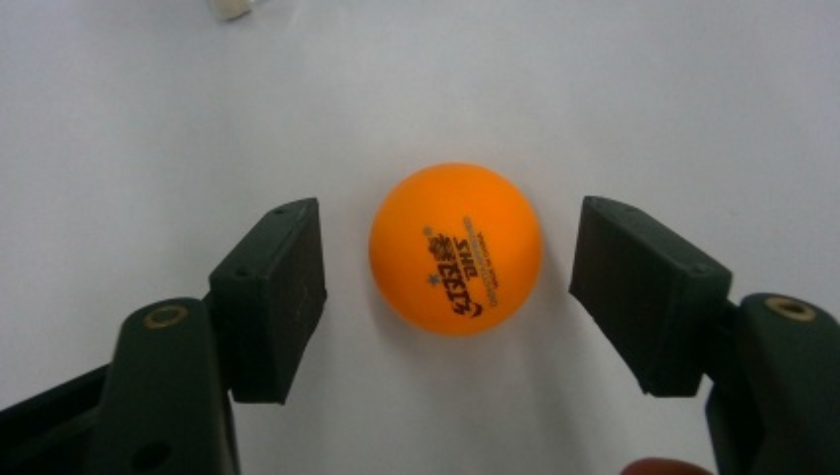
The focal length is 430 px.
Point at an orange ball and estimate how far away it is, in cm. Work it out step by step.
Location: (456, 242)
Edge pixels: (395, 189), (515, 309)
Size in the image = √((515 - 395)² + (309 - 189)²) = 170 px
True size ≈ 3.6 cm
Distance = focal length · true size / size in the image = 430 · 3.6 / 170 = 9.1 cm
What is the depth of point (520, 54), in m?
0.13
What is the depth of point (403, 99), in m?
0.13
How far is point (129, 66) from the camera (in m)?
0.13
